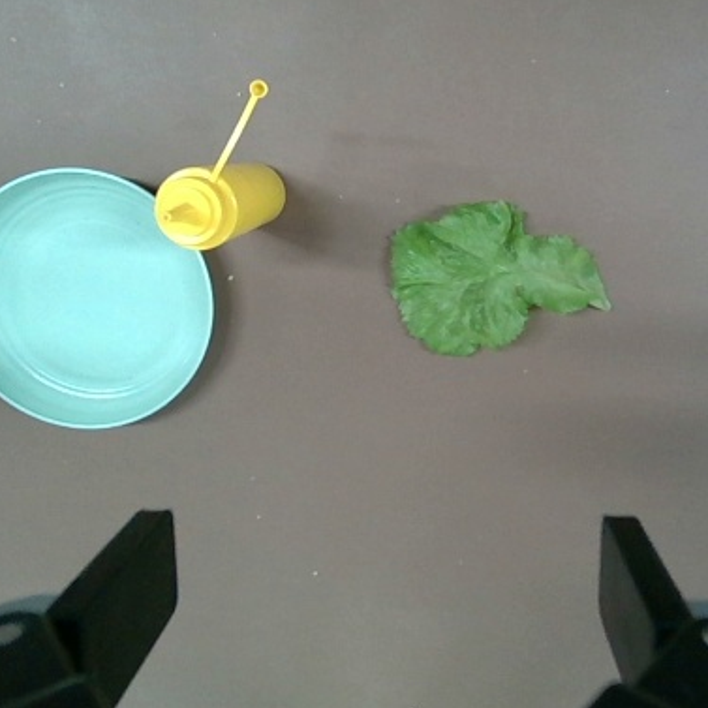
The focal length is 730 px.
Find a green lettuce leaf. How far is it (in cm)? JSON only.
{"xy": [468, 269], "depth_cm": 55.1}
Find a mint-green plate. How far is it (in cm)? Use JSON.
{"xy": [81, 312], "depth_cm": 55.9}
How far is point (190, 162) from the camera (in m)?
0.547
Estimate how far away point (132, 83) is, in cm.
53.8
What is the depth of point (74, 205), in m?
0.542
